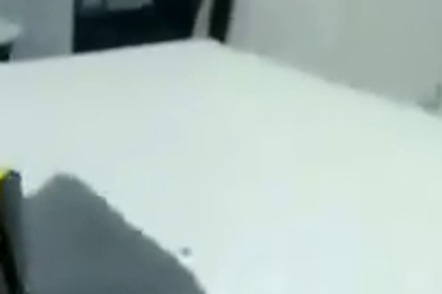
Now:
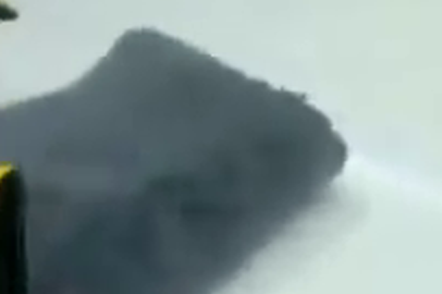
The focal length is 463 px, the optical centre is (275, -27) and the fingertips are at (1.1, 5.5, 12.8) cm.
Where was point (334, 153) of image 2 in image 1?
out of view
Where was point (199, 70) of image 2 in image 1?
[104, 217]
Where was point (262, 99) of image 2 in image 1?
[148, 251]
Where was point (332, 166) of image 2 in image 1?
out of view
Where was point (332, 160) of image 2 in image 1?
out of view
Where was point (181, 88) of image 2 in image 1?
[89, 226]
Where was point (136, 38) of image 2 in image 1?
[59, 181]
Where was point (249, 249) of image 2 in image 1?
out of view
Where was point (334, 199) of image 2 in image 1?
out of view
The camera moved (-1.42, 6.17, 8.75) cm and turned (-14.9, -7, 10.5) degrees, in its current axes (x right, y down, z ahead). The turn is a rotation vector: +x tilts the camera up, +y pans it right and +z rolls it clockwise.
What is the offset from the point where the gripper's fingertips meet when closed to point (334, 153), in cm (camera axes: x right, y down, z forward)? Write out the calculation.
In image 1: out of view, so can't triangulate
Estimated depth: about 21.8 cm
Right of the camera: about 2.9 cm
Down from the camera: about 9.0 cm
Offset = (right, down, depth) - fingertips = (2.9, 9.0, 21.8) - (1.1, 5.5, 12.8) = (1.8, 3.5, 9.0) cm
Would closing now pinch that exact spot? no
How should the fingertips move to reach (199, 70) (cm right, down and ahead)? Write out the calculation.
In image 1: (104, 217)
Lens distortion: too large to triangulate
Estimated depth: about 25.5 cm
Right of the camera: about -4.3 cm
Down from the camera: about 5.5 cm
Offset = (right, down, depth) - fingertips = (-4.3, 5.5, 25.5) - (1.1, 5.5, 12.8) = (-5.4, 0.0, 12.7) cm
Would closing now pinch that exact spot? no
